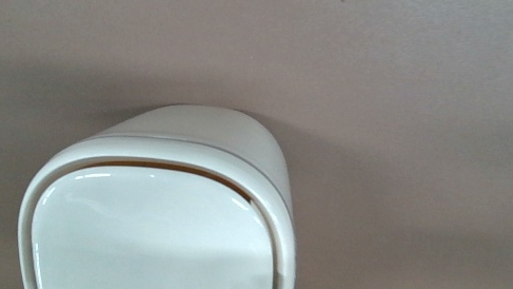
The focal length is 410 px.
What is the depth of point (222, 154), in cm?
16.8
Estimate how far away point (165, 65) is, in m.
0.281
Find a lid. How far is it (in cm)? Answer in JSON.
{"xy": [134, 243], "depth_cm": 17.2}
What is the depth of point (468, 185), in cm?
29.2
